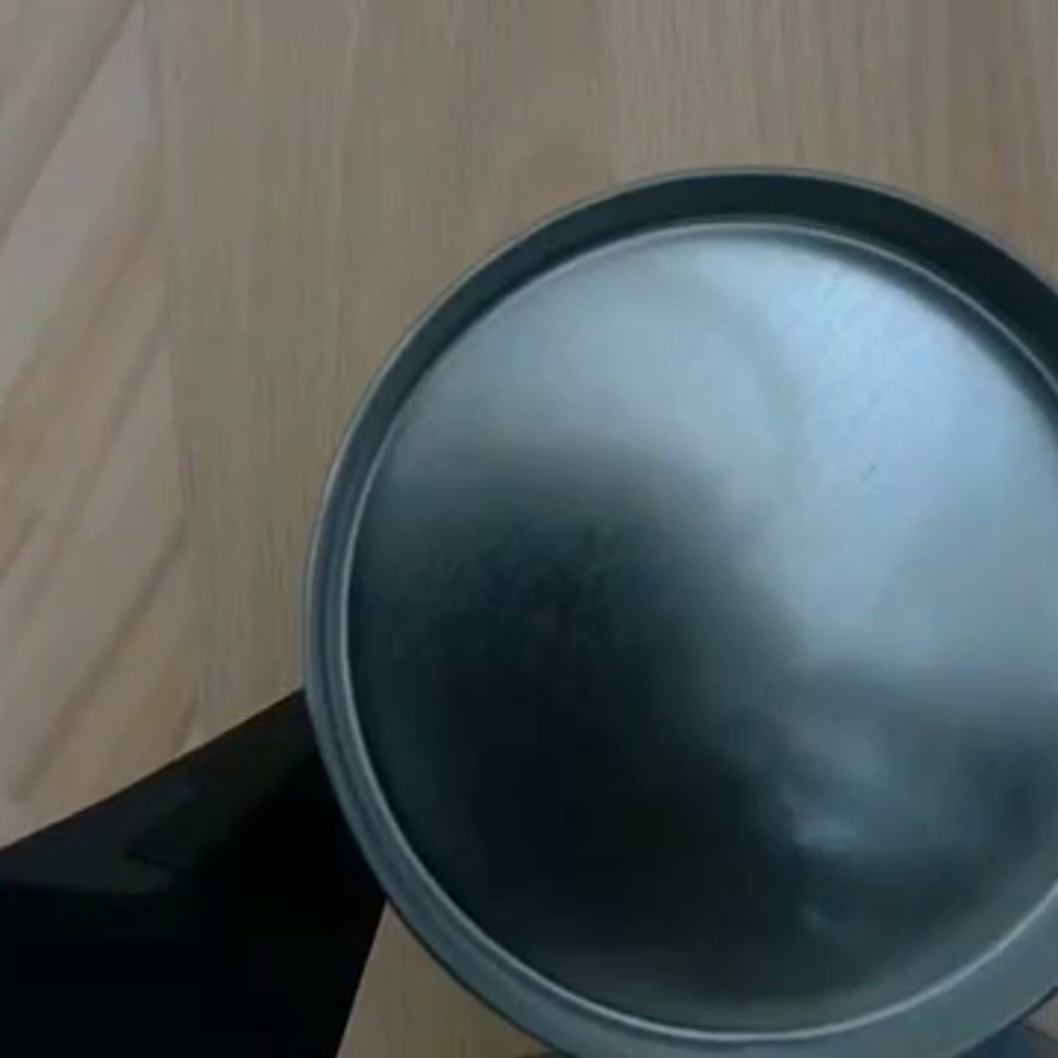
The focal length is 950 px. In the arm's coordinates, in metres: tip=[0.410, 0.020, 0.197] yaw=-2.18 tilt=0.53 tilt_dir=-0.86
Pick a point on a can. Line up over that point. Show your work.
Can: pixel (756, 601)
Spot straight below the gripper: (718, 703)
Error right in the picture ~ -0.004 m
Error up in the picture ~ 0.009 m
Picture right, in the arm's axes = (cos(yaw), sin(yaw)) = (cos(-2.18), sin(-2.18)) = (-0.572, -0.820)
Picture up, in the arm's axes = (-sin(yaw), cos(yaw)) = (0.820, -0.572)
Move = error right * picture right + error up * picture up = -0.004 * (-0.572, -0.820) + 0.009 * (0.820, -0.572) = (0.010, -0.002) m
Target = tip + move = (0.410, 0.020) + (0.010, -0.002) = (0.420, 0.018) m
Length of the move = sqrt(0.010**2 + (-0.002)**2) = 0.010 m
Lined up to begin with (within 0.02 m)? 0.010 < 0.02, so yes
